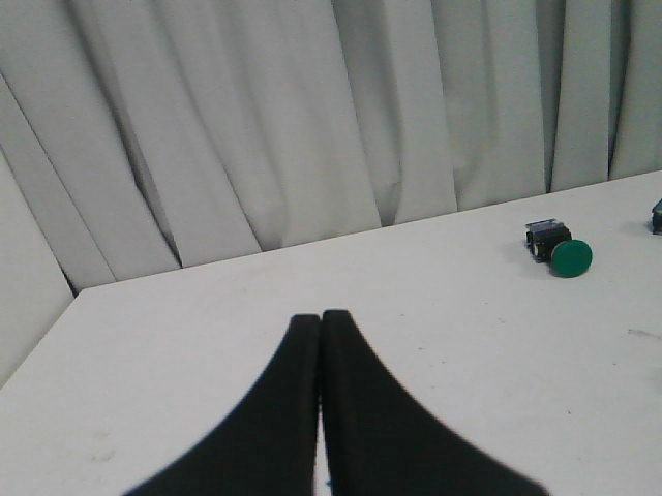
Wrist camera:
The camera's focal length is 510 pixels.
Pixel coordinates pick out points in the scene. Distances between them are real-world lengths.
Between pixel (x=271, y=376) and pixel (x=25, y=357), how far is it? approx. 0.631 metres
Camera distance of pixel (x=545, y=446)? approx. 0.348 metres
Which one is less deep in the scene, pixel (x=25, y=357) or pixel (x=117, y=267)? pixel (x=25, y=357)
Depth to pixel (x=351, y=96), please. approx. 0.607 metres
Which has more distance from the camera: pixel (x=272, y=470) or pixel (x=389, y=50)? pixel (x=389, y=50)
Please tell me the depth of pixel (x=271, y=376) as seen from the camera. approx. 0.089 metres
